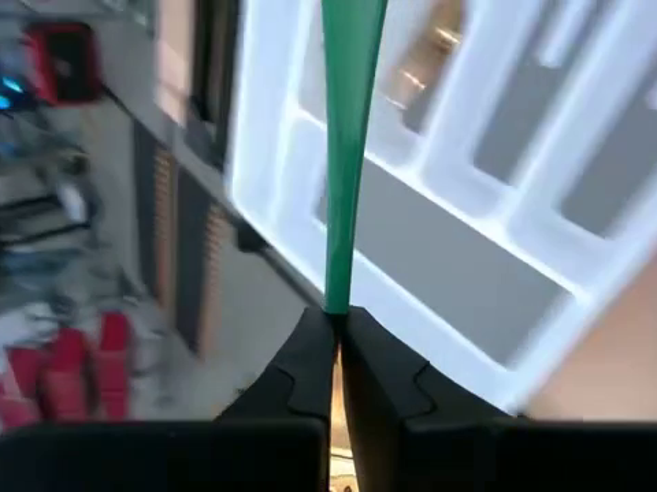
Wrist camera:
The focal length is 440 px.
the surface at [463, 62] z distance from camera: 0.242 m
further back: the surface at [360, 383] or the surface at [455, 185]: The surface at [455, 185]
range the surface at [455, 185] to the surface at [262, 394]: 0.229 m
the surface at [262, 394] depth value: 0.063 m
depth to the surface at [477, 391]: 0.296 m
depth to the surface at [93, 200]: 3.786 m
